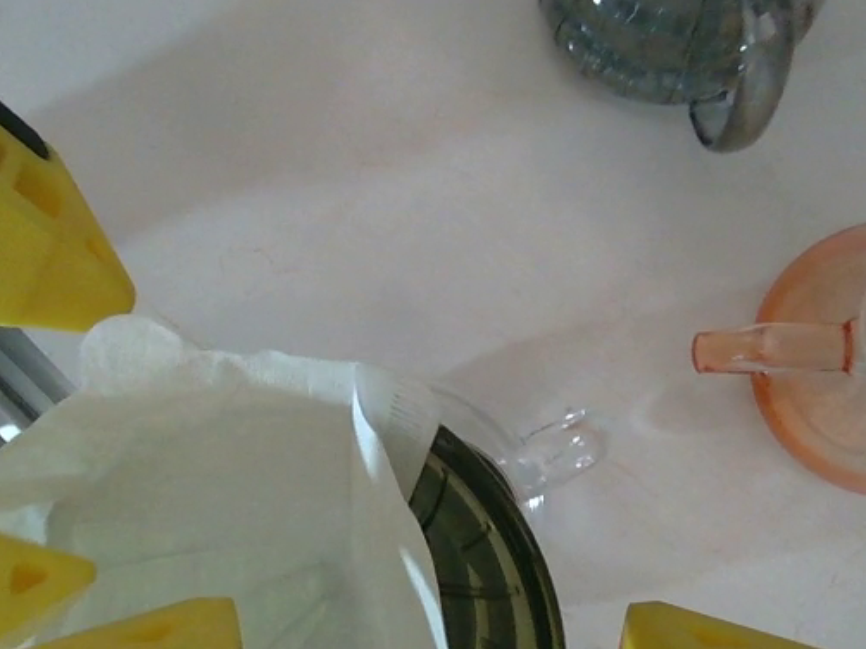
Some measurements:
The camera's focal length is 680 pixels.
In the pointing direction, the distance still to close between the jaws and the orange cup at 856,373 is 113 millimeters.
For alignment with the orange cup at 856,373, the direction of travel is right.
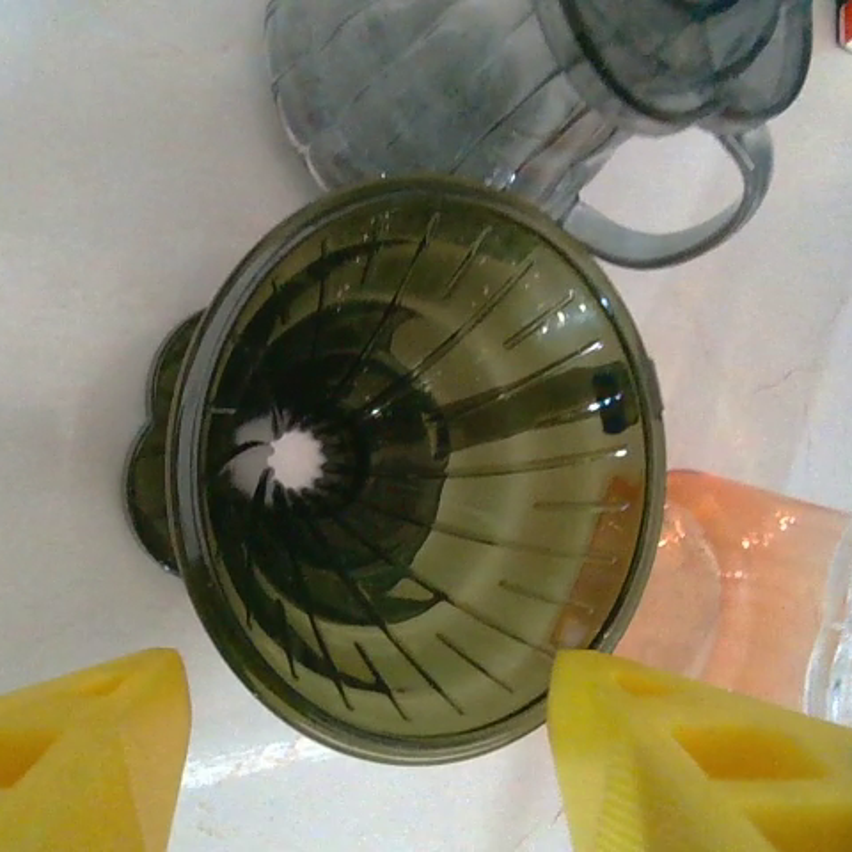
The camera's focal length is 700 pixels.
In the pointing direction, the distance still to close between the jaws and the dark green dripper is 95 millimeters.
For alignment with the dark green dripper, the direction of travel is right.
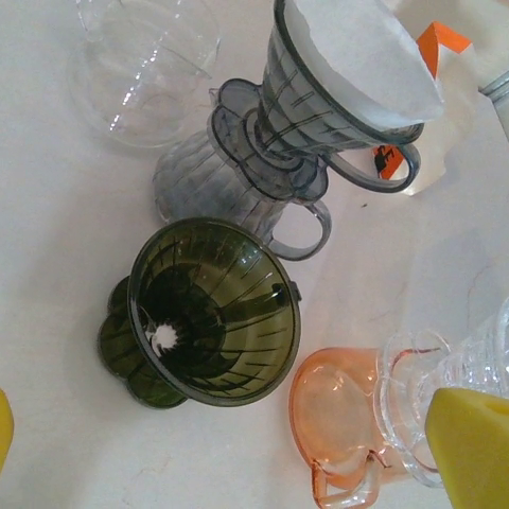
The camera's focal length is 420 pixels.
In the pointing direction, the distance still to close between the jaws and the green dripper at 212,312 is 168 millimeters.
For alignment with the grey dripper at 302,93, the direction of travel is right.
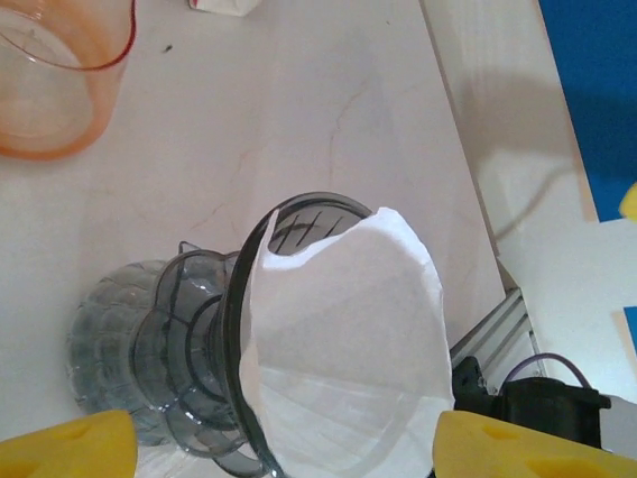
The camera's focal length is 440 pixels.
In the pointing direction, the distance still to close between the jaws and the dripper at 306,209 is 80 millimeters.
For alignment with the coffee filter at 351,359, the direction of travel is right.
